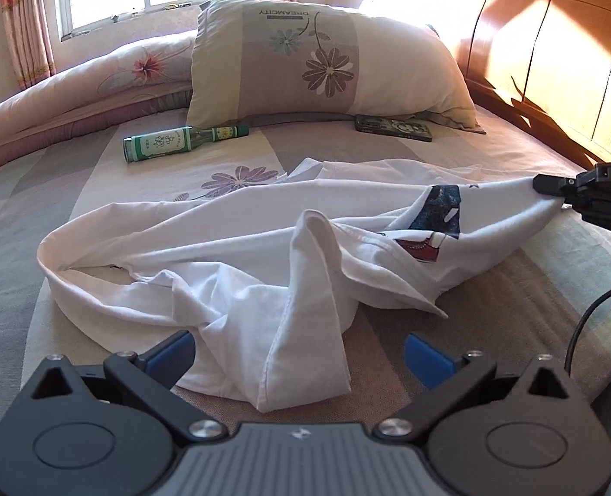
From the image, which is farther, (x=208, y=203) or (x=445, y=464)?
(x=208, y=203)

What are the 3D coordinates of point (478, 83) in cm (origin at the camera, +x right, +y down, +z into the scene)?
(57.7, -55.1, 86.5)

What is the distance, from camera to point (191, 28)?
189.4 cm

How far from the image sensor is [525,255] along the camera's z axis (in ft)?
1.125

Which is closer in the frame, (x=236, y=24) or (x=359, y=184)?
(x=359, y=184)

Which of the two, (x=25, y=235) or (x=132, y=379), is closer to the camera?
(x=132, y=379)

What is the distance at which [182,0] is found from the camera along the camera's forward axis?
70.97 inches

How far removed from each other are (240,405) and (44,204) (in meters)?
0.523

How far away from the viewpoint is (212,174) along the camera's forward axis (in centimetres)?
49.1

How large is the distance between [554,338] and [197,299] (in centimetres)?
34.4

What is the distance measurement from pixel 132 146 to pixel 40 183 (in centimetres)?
25.0

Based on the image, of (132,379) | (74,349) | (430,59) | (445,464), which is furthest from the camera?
(430,59)

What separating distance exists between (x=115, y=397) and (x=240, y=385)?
0.454 feet

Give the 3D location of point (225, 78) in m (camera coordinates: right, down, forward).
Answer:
(-0.158, -0.340, 0.570)

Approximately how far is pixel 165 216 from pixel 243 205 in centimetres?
9.5

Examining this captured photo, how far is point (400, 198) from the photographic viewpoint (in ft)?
1.181

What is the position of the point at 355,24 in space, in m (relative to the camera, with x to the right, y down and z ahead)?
(0.114, -0.506, 0.597)

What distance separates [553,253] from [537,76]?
0.682m

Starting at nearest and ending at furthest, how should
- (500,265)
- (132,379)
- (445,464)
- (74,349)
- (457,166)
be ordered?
1. (445,464)
2. (132,379)
3. (74,349)
4. (500,265)
5. (457,166)

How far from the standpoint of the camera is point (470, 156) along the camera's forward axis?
0.559m

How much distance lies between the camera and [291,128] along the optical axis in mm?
621

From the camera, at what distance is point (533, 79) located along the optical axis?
0.674 m

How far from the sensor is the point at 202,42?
1.910 ft
